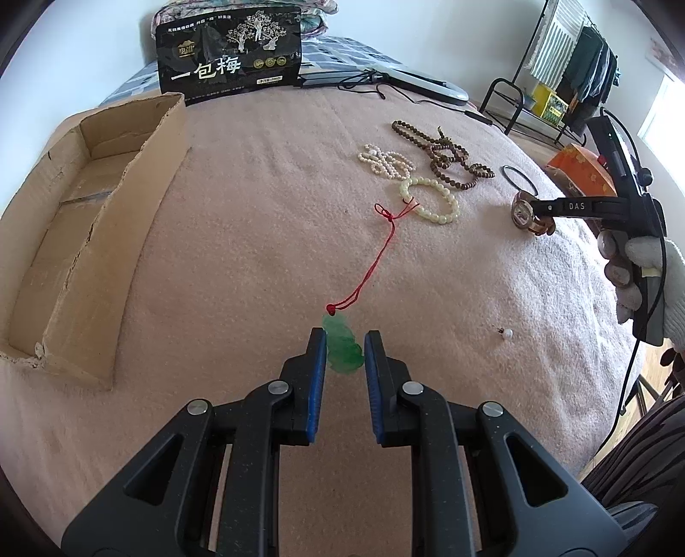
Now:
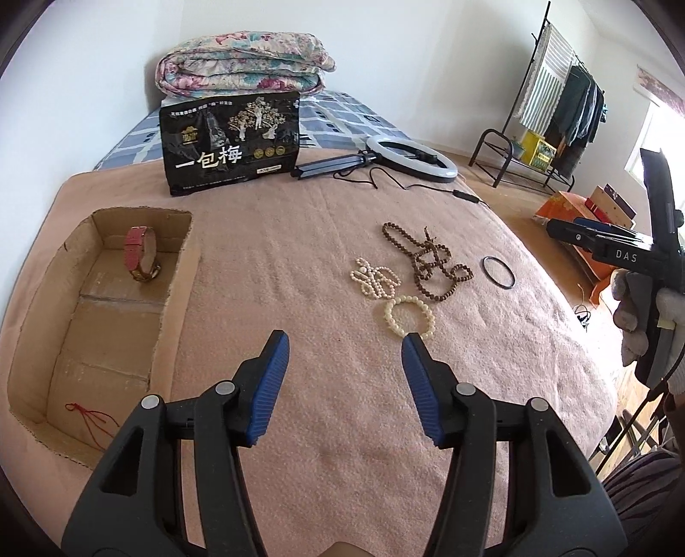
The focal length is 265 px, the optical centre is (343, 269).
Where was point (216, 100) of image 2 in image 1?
[214, 15]
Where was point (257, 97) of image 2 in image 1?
[257, 10]
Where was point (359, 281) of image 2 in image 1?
[368, 161]
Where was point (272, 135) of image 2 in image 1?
[273, 46]
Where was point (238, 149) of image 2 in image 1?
[237, 60]
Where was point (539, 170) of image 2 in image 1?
[550, 123]
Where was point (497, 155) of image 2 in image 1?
[508, 105]
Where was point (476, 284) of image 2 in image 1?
[498, 185]
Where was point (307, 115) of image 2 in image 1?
[309, 51]
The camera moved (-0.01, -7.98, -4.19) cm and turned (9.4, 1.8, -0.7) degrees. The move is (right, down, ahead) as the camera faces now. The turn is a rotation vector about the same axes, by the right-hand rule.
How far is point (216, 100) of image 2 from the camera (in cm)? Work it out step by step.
In image 1: (214, 15)
Lens distortion: too large to triangulate
Depth ≈ 30.2 cm
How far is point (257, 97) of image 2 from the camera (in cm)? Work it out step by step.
In image 1: (257, 10)
Lens distortion: too large to triangulate
Depth ≈ 33.2 cm
